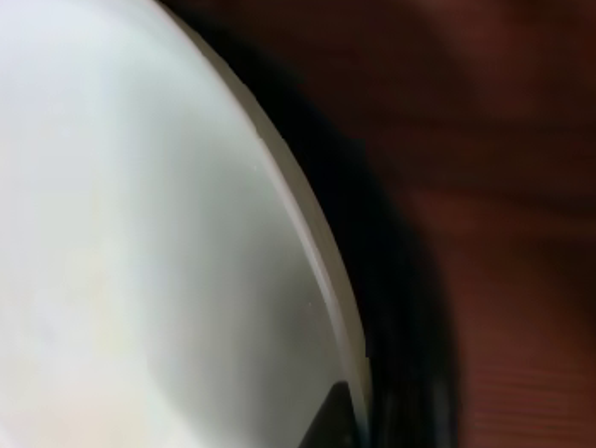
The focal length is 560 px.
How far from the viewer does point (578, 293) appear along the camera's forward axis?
0.210 m

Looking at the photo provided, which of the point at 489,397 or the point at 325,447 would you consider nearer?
the point at 325,447

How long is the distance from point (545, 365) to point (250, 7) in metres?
0.189

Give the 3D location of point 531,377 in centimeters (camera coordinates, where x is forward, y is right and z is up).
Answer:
(20.8, 9.2, -6.0)

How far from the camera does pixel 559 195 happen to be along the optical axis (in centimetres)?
21.6

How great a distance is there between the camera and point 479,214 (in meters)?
0.218

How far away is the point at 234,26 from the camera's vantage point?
0.771 ft

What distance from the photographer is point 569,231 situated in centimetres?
21.4

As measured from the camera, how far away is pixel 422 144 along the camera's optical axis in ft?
0.731

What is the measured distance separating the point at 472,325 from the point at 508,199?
5.3cm

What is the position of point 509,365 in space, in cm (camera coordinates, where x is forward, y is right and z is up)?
(21.0, 8.3, -5.6)

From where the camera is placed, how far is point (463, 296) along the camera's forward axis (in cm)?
21.5

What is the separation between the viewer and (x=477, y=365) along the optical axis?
211 millimetres

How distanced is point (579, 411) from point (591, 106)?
0.406 feet

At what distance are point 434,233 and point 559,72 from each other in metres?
0.087

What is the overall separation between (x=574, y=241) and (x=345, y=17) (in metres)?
0.132

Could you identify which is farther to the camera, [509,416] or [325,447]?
[509,416]

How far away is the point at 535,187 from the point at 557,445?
0.335 feet

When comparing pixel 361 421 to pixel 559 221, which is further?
pixel 559 221

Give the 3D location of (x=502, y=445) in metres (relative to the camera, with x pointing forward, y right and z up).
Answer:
(0.206, 0.080, -0.086)

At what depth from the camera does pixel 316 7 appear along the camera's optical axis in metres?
0.233
